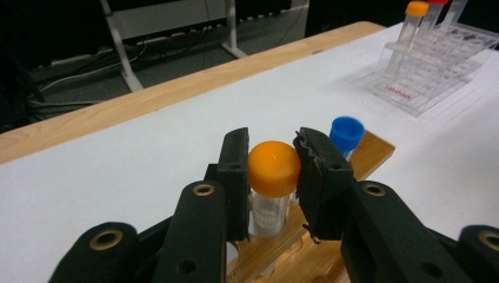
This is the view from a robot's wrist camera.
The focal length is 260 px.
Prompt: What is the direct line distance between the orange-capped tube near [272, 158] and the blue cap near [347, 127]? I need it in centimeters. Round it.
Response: My estimate is 6 cm.

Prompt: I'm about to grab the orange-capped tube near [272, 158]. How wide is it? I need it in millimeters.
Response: About 14 mm.

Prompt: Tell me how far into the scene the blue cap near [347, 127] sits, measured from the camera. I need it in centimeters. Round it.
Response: Roughly 13 cm.

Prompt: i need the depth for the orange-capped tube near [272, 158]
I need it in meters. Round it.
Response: Approximately 0.09 m.

